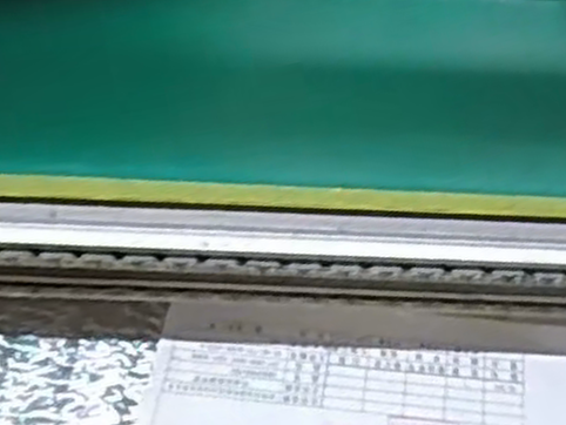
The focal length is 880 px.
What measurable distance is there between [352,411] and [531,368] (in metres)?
0.098

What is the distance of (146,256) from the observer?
1.393 feet

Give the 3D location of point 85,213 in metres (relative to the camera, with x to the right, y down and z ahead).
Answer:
(-0.088, -0.001, 0.424)

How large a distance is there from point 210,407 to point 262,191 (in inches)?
5.12

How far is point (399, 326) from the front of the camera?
485 mm

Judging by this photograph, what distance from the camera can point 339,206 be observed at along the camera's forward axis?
0.411 metres

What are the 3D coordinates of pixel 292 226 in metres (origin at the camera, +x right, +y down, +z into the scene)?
(0.005, 0.006, 0.413)

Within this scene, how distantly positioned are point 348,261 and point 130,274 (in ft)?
0.331

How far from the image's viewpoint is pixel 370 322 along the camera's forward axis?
0.489m

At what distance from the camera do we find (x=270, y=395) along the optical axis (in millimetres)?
481

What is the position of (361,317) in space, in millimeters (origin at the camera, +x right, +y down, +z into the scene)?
(43, 57, 489)

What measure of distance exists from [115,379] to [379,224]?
177 mm

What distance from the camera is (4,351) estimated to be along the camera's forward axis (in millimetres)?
511

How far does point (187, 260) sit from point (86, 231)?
0.047 m

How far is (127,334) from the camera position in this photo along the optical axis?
50.7 centimetres

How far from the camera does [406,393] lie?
47.4 centimetres

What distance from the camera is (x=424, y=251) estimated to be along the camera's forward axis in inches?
15.98
